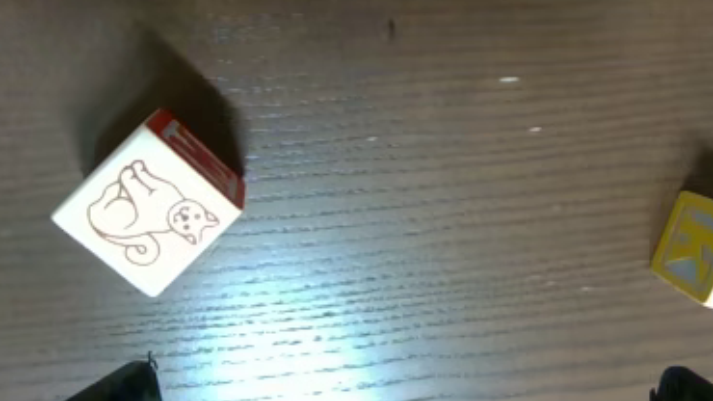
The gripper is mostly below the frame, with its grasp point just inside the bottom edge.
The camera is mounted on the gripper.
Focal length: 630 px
Q1. For the fingers to point straight at the block @ (157, 203), how much horizontal and vertical travel is needed?
(A) right: 5.6 centimetres, then up: 0.5 centimetres (B) left: 5.6 centimetres, then up: 0.5 centimetres
A1. B

Q2. What is the remaining forward travel for the fingers to reach the block @ (157, 203)?
(A) 5.3 centimetres (B) 2.5 centimetres
A2. A

